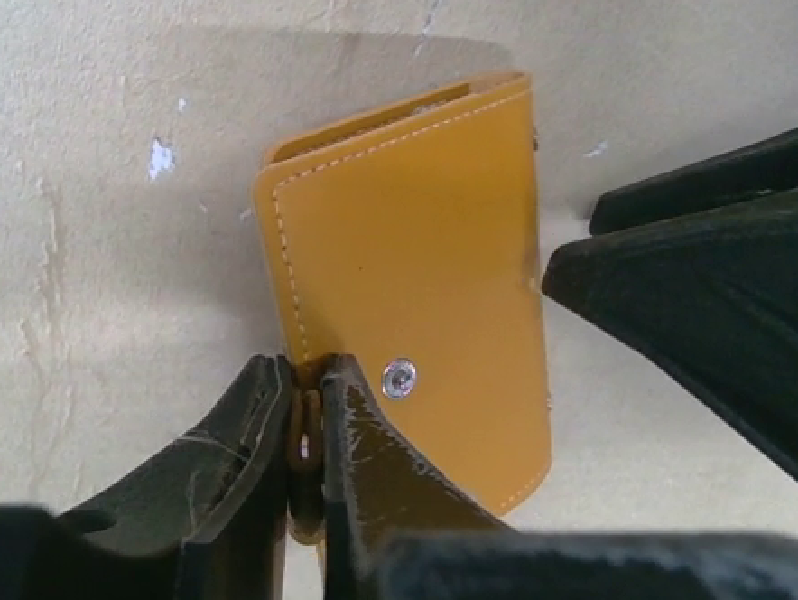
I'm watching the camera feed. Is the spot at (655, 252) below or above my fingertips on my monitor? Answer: above
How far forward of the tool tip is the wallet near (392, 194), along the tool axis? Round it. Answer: 3 cm
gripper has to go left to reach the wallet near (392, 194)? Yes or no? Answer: no
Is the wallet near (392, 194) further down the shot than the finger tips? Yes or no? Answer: no
